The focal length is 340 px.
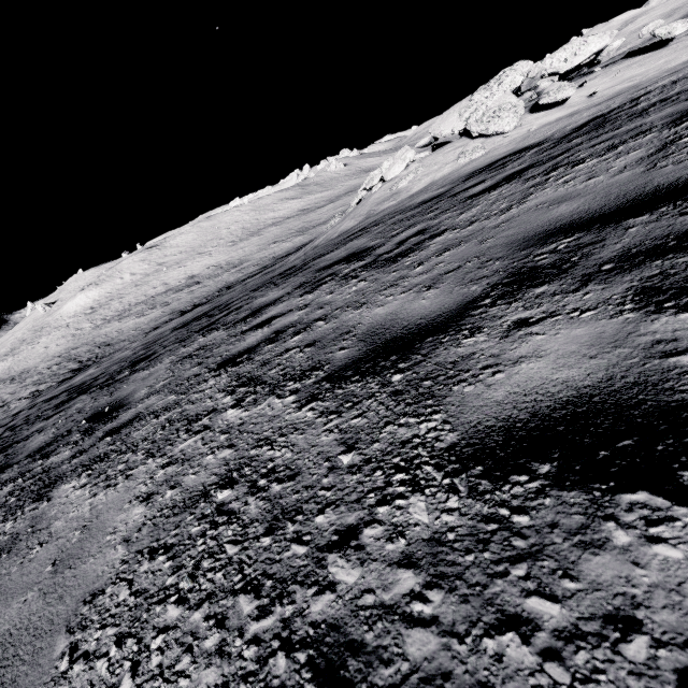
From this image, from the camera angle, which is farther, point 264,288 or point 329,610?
point 264,288

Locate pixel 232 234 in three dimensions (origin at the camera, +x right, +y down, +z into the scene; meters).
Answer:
(-20.47, -20.07, 63.28)

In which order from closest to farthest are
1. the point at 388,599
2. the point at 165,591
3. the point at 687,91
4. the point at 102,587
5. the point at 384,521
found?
the point at 388,599
the point at 384,521
the point at 165,591
the point at 102,587
the point at 687,91

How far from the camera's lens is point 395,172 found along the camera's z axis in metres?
11.5

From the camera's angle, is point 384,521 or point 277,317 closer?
point 384,521

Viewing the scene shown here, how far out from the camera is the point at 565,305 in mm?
1520

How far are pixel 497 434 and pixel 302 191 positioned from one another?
83887mm

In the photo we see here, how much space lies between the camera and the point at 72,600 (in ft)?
4.61

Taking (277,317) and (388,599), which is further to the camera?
(277,317)

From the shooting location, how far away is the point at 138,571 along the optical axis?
4.47 feet

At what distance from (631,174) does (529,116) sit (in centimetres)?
893

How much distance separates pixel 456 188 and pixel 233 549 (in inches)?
271

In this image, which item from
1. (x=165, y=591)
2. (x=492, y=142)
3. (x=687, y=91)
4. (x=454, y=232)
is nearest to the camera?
(x=165, y=591)

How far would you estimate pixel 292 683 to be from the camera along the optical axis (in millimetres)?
762

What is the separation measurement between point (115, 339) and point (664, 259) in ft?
129

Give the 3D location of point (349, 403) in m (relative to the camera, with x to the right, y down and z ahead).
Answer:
(0.03, 0.29, 1.69)

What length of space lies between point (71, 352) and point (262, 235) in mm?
29705

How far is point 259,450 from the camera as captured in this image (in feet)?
5.65

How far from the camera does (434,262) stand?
314 centimetres

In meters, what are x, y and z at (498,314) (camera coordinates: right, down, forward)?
(0.78, -0.15, 1.75)

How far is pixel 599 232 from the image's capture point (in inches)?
78.8

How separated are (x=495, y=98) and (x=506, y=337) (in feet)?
37.3

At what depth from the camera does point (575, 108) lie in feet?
26.7
